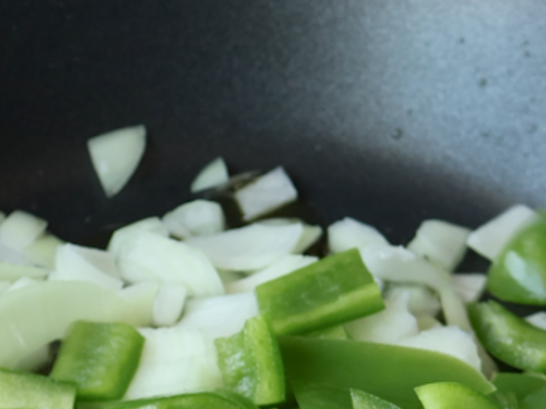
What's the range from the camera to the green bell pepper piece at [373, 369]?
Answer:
420 millimeters
